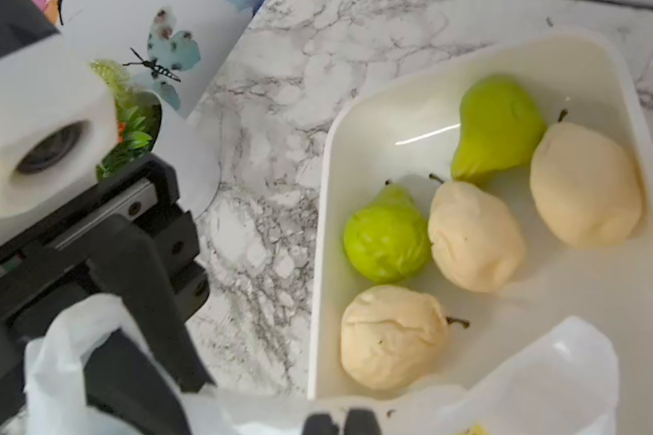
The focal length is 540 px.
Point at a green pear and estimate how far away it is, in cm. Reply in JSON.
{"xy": [499, 119], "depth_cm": 41.8}
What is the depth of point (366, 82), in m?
0.597
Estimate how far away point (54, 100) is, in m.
0.112
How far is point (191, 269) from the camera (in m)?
0.205
